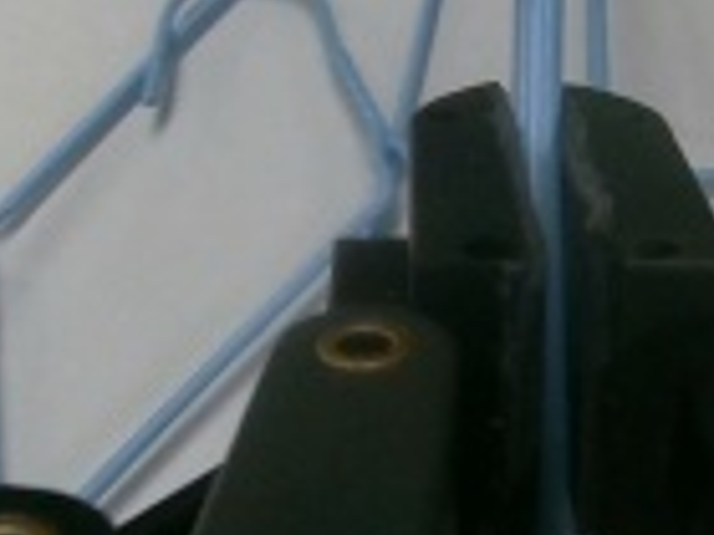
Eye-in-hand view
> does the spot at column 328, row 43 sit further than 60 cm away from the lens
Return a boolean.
false
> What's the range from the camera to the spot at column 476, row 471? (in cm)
~8.8 cm
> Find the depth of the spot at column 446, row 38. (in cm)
~32.5 cm
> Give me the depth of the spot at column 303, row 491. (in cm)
~6.6 cm
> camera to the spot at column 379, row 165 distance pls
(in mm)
~302 mm
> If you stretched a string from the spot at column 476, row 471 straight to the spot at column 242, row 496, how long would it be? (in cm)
~2.8 cm
